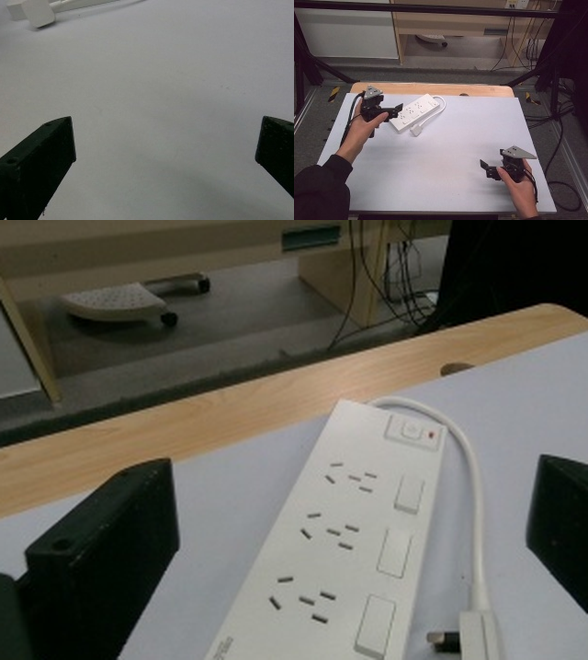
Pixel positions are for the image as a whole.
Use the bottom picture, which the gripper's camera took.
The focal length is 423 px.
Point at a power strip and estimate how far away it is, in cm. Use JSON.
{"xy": [332, 540], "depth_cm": 23.6}
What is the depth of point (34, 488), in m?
0.312
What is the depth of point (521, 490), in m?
0.302
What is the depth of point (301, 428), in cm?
34.0
